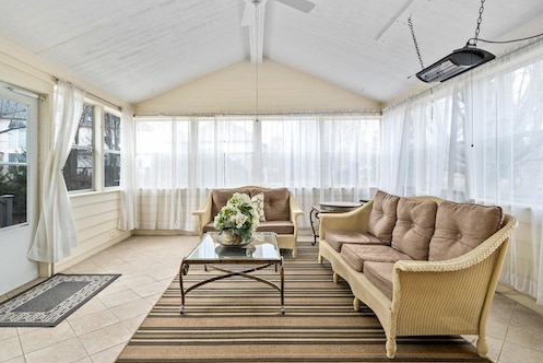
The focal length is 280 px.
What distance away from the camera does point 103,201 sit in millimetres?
4216

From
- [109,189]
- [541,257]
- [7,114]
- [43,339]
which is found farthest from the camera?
[109,189]

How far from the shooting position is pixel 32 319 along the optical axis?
219 centimetres

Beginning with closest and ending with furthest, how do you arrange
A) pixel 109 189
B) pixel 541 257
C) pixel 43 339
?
pixel 43 339 → pixel 541 257 → pixel 109 189

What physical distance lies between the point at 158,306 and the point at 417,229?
2.43 m

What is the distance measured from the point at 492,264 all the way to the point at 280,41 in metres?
4.02

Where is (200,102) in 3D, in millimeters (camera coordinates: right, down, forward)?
(-1361, -1504, 5212)

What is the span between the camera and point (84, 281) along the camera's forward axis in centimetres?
300

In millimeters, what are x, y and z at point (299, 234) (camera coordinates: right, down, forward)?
(522, 1002, 5260)

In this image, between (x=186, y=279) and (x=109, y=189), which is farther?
(x=109, y=189)

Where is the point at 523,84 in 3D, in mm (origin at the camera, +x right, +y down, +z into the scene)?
(2284, -878, 2636)

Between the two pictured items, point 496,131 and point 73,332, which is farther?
point 496,131

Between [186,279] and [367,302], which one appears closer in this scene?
[367,302]

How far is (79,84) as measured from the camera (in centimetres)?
359

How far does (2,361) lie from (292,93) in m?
5.02

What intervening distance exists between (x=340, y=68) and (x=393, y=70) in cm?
86

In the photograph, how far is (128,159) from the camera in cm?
484

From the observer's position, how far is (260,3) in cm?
240

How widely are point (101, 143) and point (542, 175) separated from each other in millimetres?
5308

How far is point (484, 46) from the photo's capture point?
116 inches

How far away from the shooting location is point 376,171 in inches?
206

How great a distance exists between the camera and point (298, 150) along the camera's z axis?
520cm

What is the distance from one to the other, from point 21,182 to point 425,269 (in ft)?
12.6
